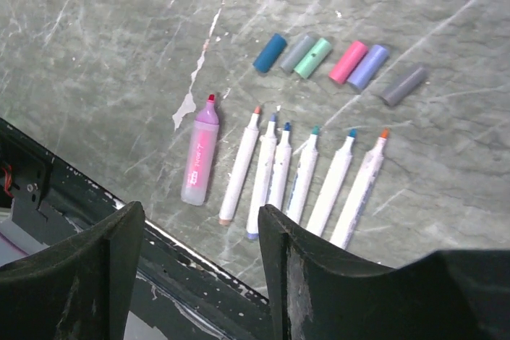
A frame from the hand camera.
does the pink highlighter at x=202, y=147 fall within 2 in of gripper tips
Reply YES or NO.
NO
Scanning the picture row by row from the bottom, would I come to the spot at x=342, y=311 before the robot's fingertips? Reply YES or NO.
YES
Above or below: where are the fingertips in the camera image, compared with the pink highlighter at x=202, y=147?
below
